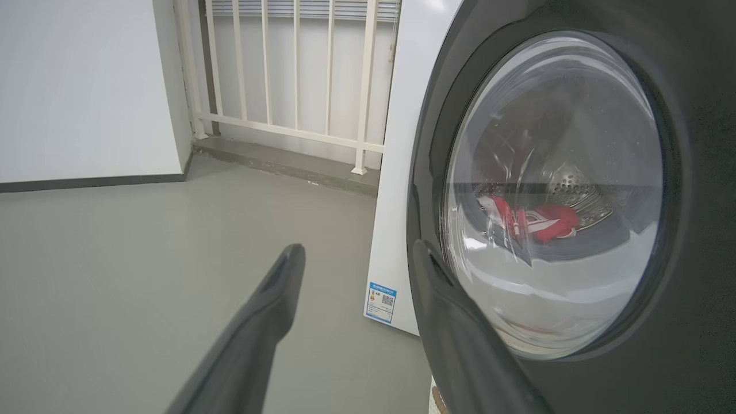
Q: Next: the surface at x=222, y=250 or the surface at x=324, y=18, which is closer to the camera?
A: surface at x=222, y=250
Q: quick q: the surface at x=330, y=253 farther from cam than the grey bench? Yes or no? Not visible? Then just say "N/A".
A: N/A
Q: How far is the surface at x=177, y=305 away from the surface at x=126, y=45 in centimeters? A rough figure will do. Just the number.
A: 86
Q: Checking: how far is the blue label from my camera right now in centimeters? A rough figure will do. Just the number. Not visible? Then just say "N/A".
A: 59
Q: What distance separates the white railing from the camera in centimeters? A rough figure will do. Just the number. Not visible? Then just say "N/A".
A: 113
